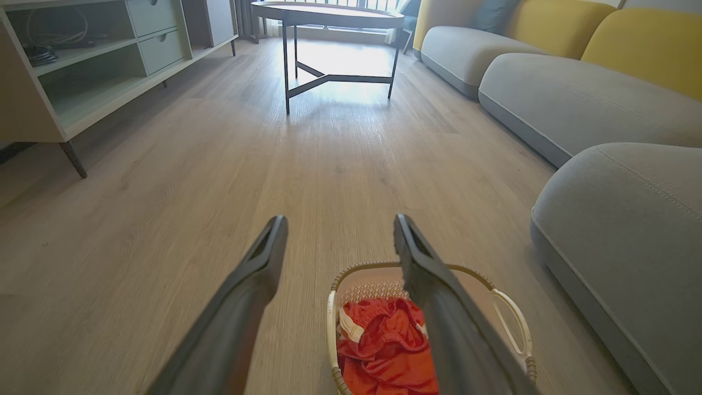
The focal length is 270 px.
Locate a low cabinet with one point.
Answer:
(66,82)

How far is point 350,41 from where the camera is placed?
322.7 centimetres

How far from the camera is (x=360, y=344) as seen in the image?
0.452 metres

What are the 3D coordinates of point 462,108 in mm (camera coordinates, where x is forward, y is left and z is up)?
(1660, -712, 497)

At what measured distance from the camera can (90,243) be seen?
2.273ft

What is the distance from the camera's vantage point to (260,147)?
1131mm

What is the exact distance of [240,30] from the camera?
2.846 m

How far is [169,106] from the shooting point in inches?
55.16

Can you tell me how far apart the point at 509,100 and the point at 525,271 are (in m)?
1.014

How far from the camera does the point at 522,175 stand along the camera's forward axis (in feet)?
3.555

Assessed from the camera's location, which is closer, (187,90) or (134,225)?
(134,225)

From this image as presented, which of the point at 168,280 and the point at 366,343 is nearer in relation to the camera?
the point at 366,343

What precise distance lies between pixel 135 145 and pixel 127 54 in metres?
0.378

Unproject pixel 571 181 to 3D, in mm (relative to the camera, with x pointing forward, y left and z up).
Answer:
(578, -496, 15)

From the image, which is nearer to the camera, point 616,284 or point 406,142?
point 616,284

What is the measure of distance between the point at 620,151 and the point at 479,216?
401 mm

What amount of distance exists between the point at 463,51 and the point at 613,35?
2.622 ft

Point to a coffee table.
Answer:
(329,12)

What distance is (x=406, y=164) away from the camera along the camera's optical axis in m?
1.096
